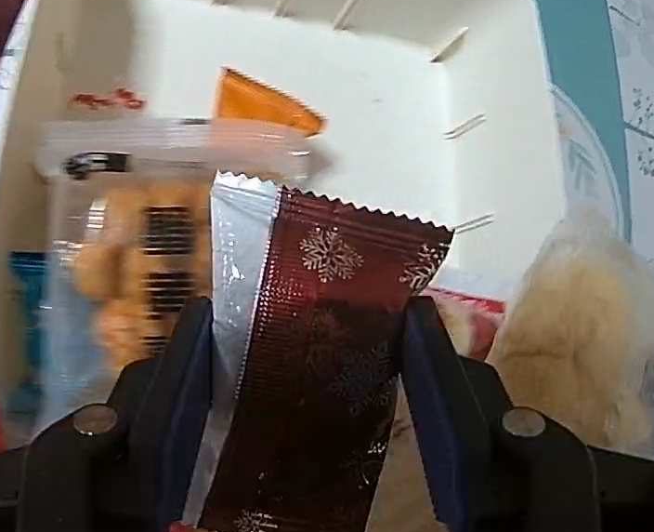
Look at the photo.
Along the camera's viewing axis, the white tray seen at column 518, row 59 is 28.1cm out.
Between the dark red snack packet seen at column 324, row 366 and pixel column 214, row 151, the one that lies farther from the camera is pixel column 214, row 151.
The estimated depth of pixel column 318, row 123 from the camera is 25.7cm.
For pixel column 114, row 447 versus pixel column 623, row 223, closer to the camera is pixel column 114, row 447.
